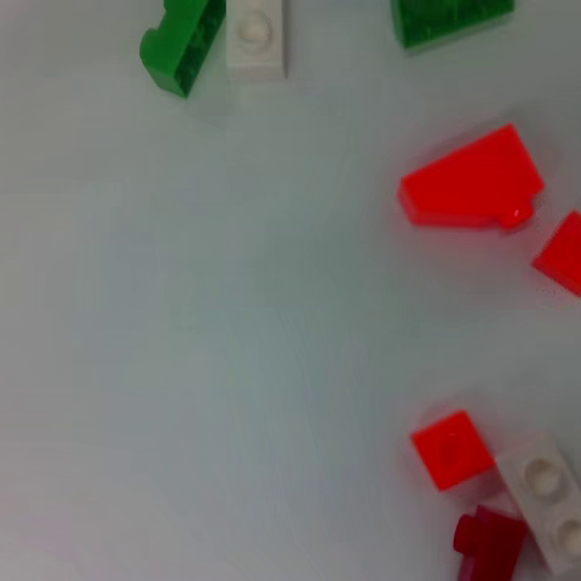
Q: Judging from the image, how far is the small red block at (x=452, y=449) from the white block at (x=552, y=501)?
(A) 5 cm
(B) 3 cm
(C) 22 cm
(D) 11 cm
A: (B)
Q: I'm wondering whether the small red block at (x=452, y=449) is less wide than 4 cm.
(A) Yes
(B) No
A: (A)
